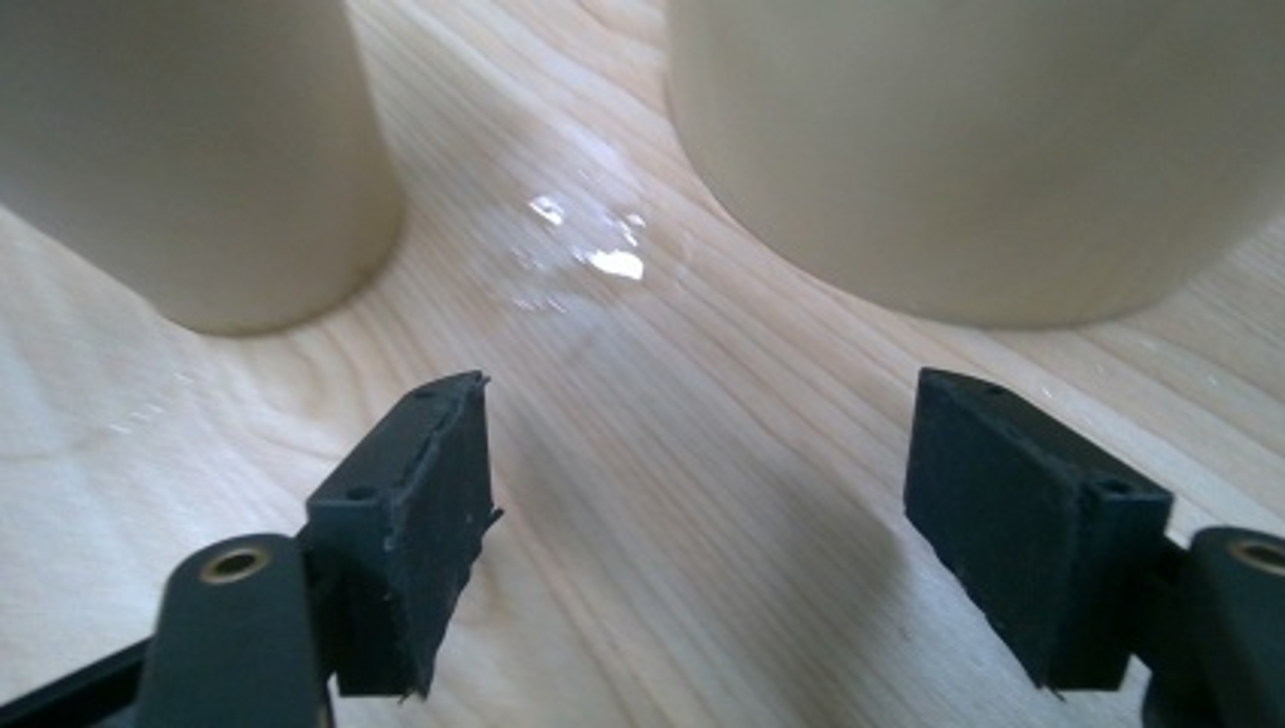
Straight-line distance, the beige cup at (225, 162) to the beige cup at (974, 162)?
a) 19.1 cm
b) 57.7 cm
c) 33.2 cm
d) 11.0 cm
d
